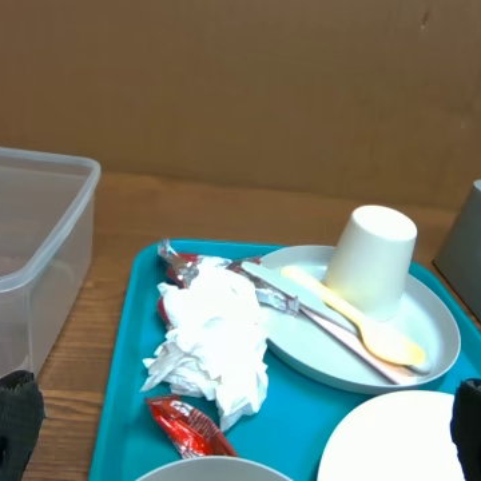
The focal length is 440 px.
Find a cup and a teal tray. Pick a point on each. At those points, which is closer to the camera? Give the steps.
Cup: at (373, 253), depth ≈ 36.4 cm
Teal tray: at (278, 438), depth ≈ 27.6 cm
Comparison: 27.6 < 36.4
Closer: teal tray
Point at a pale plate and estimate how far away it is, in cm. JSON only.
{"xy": [307, 349], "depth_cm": 34.0}
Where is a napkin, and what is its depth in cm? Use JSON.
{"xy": [210, 353], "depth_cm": 27.5}
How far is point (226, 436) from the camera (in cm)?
27.2
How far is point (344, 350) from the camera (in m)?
0.345
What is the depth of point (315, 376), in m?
0.312
